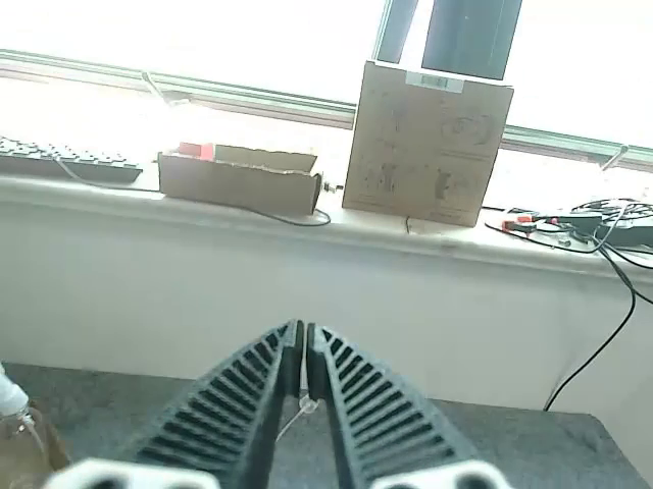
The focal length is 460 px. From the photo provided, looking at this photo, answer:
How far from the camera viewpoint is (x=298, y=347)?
11.9 centimetres

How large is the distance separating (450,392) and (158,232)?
0.459m

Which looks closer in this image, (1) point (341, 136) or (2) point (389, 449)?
(2) point (389, 449)

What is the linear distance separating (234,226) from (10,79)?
55.9 centimetres

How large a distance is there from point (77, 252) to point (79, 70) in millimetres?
383

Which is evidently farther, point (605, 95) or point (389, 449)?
point (605, 95)

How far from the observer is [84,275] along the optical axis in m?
0.584

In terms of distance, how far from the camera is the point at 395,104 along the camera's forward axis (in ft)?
1.696

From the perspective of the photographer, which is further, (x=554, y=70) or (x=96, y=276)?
(x=554, y=70)

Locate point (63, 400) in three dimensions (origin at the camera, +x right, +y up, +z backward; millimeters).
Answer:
(-341, -193, -570)

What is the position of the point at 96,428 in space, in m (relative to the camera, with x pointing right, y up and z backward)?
(-0.283, -0.214, -0.537)

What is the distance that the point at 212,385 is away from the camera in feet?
0.327

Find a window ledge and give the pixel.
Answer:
[458, 245]

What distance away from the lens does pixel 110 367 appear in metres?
0.635

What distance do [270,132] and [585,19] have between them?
571 millimetres

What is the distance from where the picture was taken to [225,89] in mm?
793

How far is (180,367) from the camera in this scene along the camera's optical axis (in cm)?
63.9

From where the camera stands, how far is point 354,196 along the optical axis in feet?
1.860
